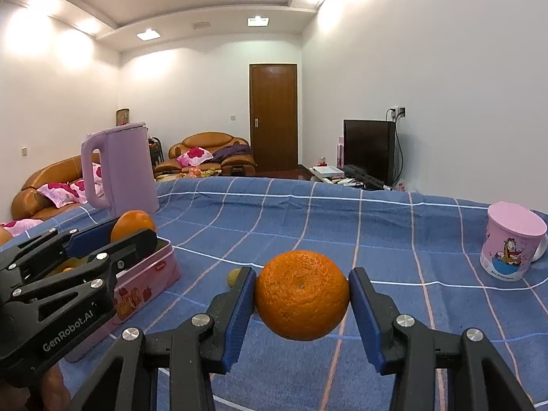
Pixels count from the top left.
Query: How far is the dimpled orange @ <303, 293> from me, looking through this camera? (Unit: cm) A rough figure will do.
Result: 10
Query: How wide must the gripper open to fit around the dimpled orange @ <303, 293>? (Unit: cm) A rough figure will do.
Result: 4
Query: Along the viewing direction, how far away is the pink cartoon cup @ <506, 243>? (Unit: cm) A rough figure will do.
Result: 23
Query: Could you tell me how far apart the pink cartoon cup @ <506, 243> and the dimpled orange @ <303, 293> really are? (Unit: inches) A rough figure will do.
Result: 12
